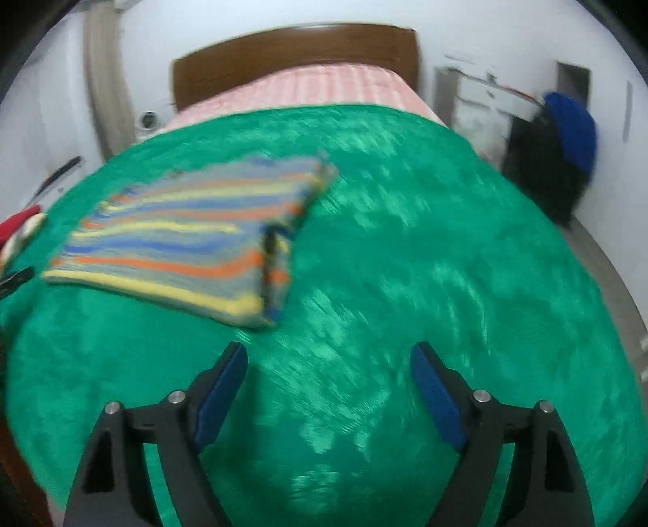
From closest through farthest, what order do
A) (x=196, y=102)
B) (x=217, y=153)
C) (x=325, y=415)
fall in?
(x=325, y=415) → (x=217, y=153) → (x=196, y=102)

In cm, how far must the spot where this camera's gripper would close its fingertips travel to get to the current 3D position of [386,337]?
3.7

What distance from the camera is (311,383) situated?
123 millimetres

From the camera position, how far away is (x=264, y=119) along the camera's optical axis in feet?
2.190

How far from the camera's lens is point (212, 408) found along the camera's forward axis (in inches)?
2.71

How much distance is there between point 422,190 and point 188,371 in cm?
29.3

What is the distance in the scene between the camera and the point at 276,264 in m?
0.185

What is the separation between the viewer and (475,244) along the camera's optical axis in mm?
197

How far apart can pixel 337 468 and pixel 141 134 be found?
2541mm

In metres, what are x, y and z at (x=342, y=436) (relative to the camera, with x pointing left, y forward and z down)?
(-0.008, 0.103, 0.076)

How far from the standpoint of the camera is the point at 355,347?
138mm

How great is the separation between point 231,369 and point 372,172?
294 mm

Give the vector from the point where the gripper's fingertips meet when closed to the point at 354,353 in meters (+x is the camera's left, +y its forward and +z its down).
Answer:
(-0.015, 0.006, 0.006)

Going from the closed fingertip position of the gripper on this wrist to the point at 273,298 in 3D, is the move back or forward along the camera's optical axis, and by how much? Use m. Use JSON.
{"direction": "forward", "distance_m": 0.033}

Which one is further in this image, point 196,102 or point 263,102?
point 196,102

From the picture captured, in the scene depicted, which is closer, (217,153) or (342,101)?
(217,153)

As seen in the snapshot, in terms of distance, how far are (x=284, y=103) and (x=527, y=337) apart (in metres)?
1.363

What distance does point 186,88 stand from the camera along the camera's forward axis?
1.305 m

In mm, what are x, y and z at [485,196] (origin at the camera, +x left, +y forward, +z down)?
(-209, 266, -106)

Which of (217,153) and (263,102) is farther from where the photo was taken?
(263,102)

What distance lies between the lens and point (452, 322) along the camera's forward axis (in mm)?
144

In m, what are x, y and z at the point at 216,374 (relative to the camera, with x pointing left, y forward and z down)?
(0.040, 0.081, 0.036)

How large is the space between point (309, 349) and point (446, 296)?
0.099 m

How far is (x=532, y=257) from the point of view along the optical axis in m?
0.181

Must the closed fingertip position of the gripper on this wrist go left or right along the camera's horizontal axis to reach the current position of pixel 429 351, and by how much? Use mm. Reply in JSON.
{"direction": "right", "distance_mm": 45}

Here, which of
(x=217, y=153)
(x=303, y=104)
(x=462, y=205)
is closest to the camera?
(x=462, y=205)

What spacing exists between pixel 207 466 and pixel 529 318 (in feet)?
0.727
